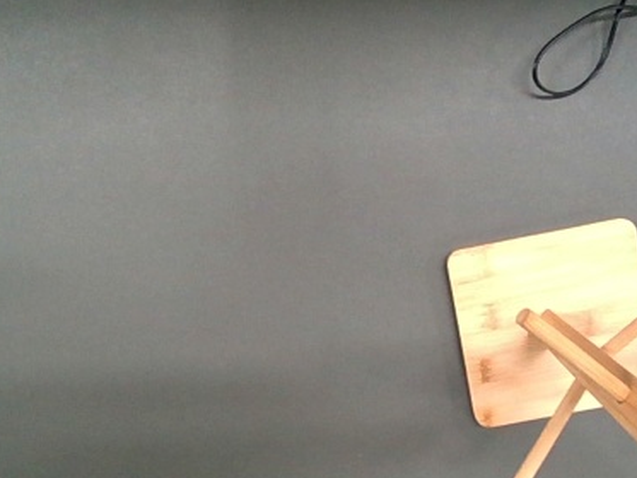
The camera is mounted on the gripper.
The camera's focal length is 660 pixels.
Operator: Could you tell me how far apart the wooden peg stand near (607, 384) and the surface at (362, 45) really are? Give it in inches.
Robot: Roughly 13.7 inches
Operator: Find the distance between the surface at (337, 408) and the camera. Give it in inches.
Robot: Roughly 23.1 inches
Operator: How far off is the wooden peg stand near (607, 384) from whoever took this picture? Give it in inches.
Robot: Roughly 13.1 inches
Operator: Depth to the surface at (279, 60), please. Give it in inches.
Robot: Roughly 22.4 inches
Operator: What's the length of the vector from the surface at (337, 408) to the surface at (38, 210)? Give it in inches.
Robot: Roughly 12.5 inches
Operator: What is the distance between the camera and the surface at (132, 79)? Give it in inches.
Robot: Roughly 22.9 inches
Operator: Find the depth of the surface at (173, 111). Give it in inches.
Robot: Roughly 22.8 inches
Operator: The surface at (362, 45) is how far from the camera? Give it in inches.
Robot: Roughly 22.1 inches
